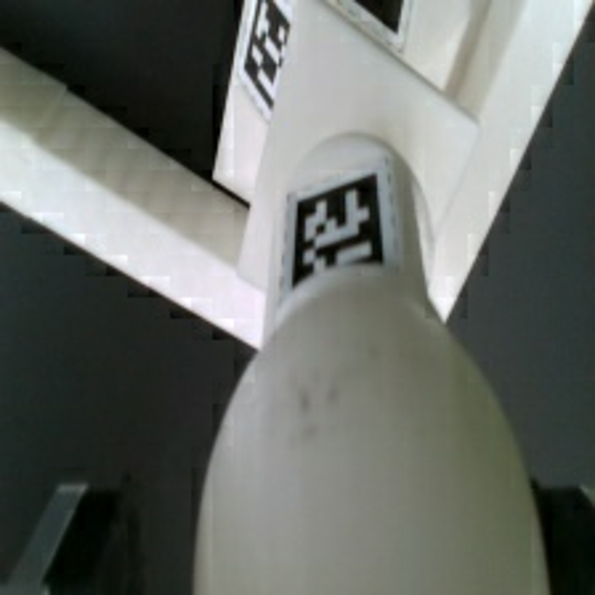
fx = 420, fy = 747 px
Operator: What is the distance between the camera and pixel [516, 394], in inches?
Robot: 9.3
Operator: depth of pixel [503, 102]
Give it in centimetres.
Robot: 15.0
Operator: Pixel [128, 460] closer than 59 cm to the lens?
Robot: Yes
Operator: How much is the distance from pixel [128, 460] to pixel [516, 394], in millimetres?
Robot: 229
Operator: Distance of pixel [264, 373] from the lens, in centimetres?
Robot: 7.0
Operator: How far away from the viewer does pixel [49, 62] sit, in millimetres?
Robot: 181
